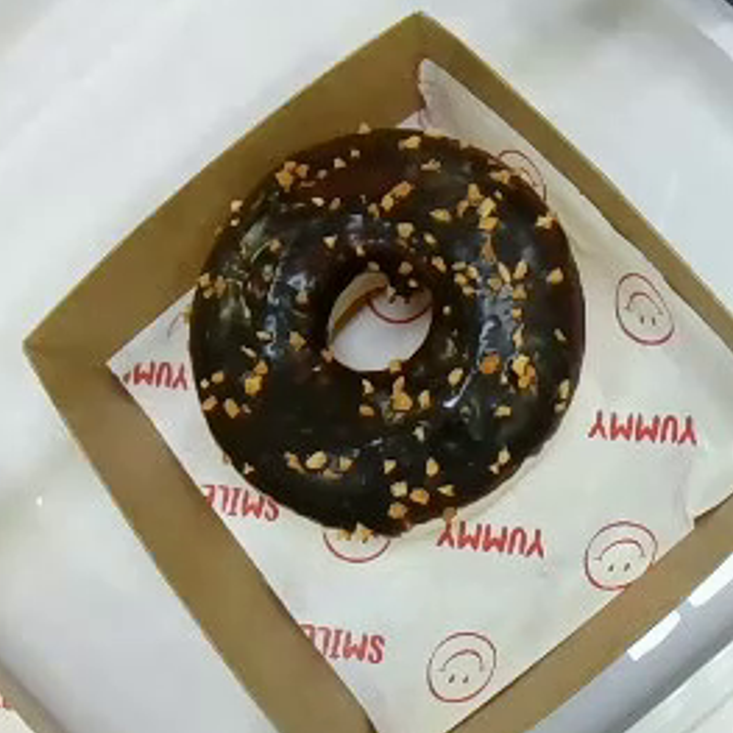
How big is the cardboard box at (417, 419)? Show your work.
Real size ~ 14.8 cm
Opposite edges: (207, 170), (616, 656)
Size in the image = sqrt((616 - 207)**2 + (656 - 170)**2) = 635 px
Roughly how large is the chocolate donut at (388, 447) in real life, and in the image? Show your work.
Real size ~ 9.1 cm
Opposite edges: (226, 456), (541, 203)
Size in the image = sqrt((541 - 226)**2 + (456 - 203)**2) = 404 px
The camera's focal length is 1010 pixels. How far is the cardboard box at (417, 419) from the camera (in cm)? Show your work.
Distance = focal length * real size / size in the image = 1010 * 14.8 / 635 = 23.5 cm
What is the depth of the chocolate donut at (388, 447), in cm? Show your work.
Distance = focal length * real size / size in the image = 1010 * 9.1 / 404 = 22.8 cm
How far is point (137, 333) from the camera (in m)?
0.26
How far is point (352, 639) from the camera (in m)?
0.24
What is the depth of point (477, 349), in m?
0.21
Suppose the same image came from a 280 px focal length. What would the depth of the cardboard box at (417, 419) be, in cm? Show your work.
Distance = focal length * real size / size in the image = 280 * 14.8 / 635 = 6.5 cm
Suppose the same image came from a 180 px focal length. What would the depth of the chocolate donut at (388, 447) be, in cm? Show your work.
Distance = focal length * real size / size in the image = 180 * 9.1 / 404 = 4.1 cm
